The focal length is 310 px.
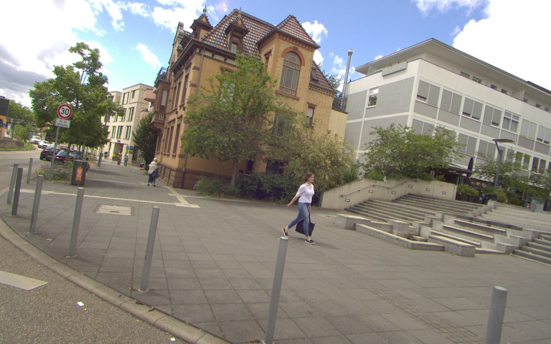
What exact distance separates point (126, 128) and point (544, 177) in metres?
62.8

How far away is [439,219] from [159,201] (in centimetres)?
1214

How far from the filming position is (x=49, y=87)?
1476 centimetres

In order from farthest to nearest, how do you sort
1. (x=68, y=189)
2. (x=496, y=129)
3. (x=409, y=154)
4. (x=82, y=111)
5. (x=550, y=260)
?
1. (x=496, y=129)
2. (x=409, y=154)
3. (x=82, y=111)
4. (x=68, y=189)
5. (x=550, y=260)

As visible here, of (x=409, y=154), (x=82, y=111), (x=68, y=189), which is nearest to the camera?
(x=68, y=189)

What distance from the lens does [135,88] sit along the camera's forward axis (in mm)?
57815

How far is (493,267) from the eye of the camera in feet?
25.8

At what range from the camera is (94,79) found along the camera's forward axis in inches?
620

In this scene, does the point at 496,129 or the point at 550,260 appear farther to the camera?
the point at 496,129

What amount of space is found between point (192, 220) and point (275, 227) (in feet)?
8.46

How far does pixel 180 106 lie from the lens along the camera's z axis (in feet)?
71.7

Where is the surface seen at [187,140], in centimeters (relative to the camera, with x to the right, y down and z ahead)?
(-485, -166, 1689)

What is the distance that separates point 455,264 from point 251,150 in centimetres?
1133

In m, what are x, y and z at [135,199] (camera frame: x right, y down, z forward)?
(-5.29, 0.99, 11.54)

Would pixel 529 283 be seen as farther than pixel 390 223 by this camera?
No

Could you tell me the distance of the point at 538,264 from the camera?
31.2 feet

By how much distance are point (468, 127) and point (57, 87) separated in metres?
32.6

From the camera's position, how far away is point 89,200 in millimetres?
9641

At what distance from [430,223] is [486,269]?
6.69 meters

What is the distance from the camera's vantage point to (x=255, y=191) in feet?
54.9

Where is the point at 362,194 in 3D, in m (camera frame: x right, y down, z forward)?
(5.37, 1.35, 19.16)

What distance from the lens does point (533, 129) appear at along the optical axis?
34033mm

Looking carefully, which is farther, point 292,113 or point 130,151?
point 130,151
